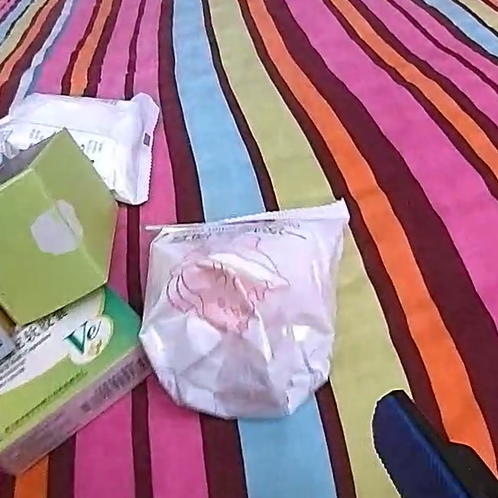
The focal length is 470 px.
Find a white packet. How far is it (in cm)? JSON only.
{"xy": [240, 318], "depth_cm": 15.3}
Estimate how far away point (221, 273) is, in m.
0.159
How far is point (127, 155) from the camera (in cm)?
26.6
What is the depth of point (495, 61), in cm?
28.5
